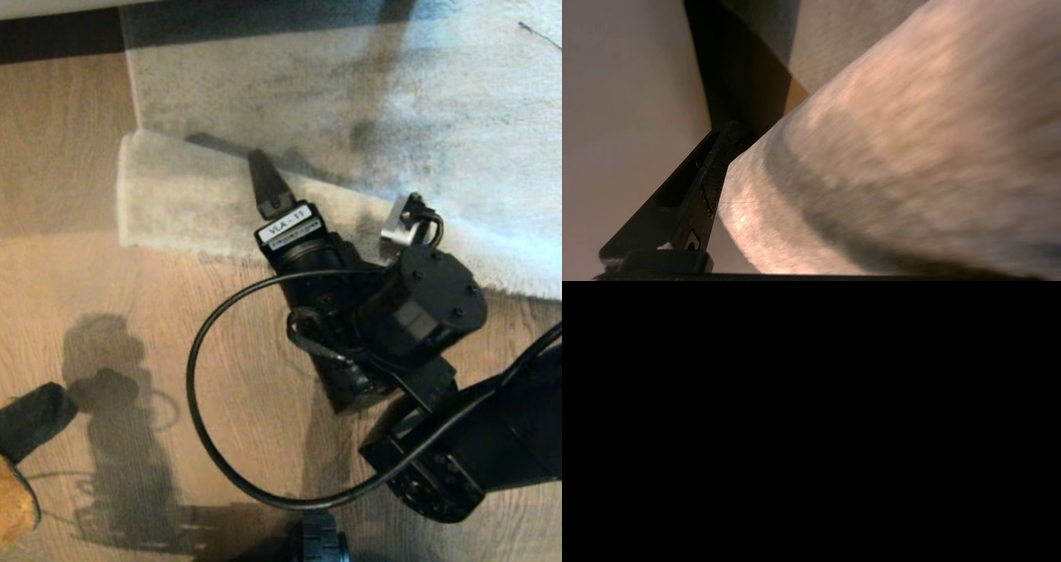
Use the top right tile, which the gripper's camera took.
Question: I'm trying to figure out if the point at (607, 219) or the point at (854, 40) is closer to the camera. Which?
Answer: The point at (854, 40).

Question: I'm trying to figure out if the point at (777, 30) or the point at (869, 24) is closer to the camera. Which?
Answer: The point at (869, 24).

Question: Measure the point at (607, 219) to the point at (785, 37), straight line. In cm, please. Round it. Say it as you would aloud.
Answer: Thirty-four centimetres.

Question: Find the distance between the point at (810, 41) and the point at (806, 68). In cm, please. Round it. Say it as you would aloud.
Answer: Four centimetres.

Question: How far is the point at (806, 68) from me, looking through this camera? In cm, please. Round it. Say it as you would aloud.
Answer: Thirty-three centimetres.

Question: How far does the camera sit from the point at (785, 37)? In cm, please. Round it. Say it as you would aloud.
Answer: Thirty-four centimetres.

